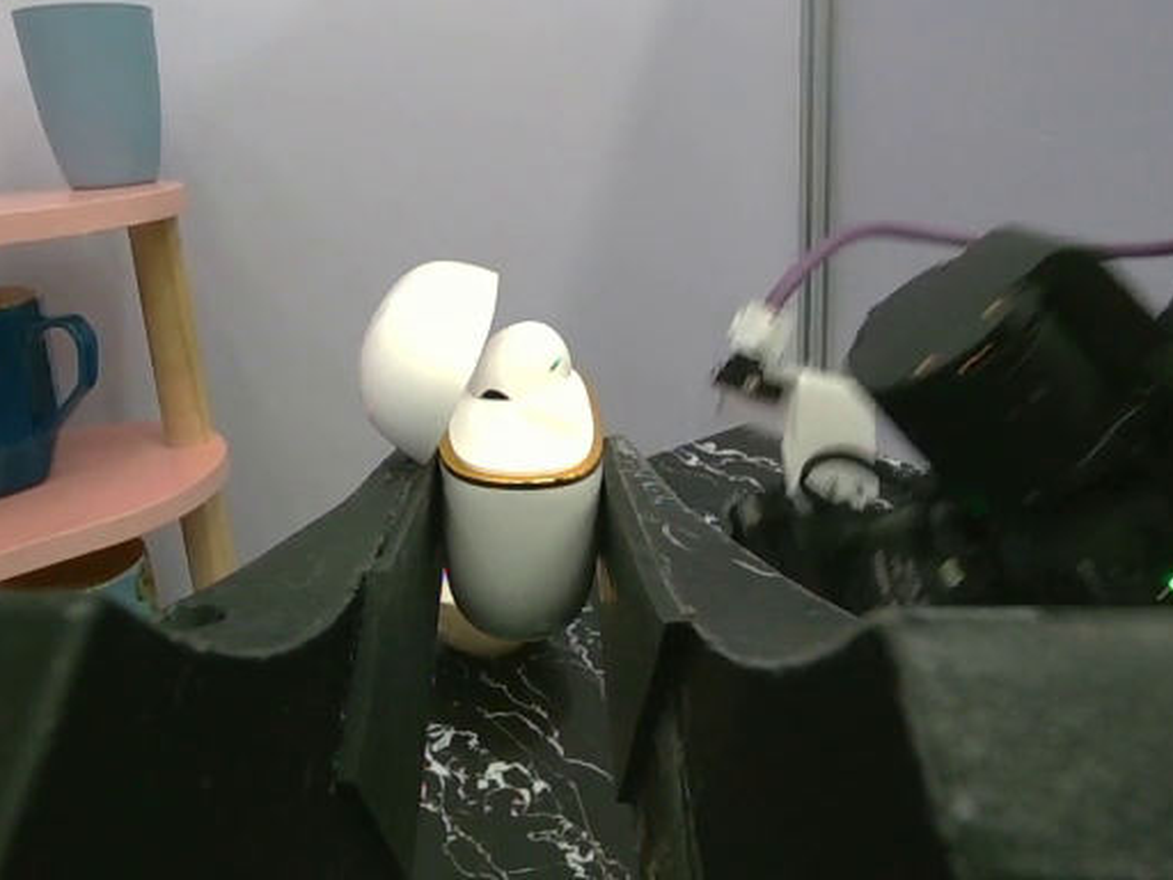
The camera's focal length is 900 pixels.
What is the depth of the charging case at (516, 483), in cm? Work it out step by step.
Physical size ≈ 5.2 cm
Edge pixels: (416, 268), (577, 613)
Apparent size = sqrt((577 - 416)^2 + (613 - 268)^2) = 381 px
Depth = focal length * physical size / apparent size = 900 * 5.2 / 381 = 12.3 cm
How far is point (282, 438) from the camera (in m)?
0.762
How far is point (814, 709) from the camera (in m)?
0.044
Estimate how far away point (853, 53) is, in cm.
97.3
